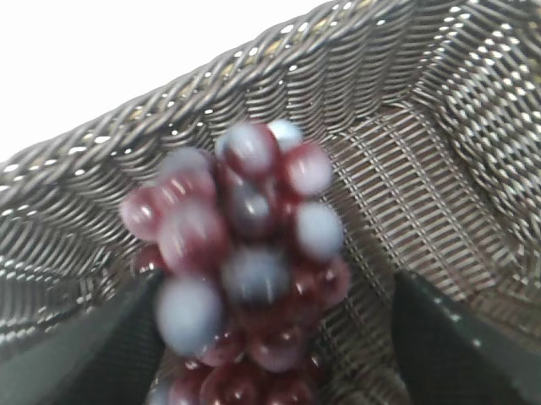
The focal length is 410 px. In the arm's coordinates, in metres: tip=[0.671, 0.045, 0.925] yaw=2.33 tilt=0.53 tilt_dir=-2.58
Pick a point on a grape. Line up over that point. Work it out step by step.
Grape: at (188, 304)
Where the gripper would land: (247, 272)
Error right in the picture ≈ -0.024 m
Error up in the picture ≈ -0.001 m
Picture right, in the arm's axes = (cos(yaw), sin(yaw)) = (cos(2.33), sin(2.33)) = (-0.688, 0.725)
Picture up, in the arm's axes = (-sin(yaw), cos(yaw)) = (-0.725, -0.688)
Move = error right × picture right + error up × picture up = -0.024 × (-0.688, 0.725) + (-0.001) × (-0.725, -0.688) = (0.017, -0.017) m
Target = tip + move = (0.671, 0.045) + (0.017, -0.017) = (0.688, 0.028) m
Distance to move = √(0.017² + (-0.017)²) = 0.024 m
Lined up before moving (within 0.02 m)? 0.024 ≥ 0.02, so no
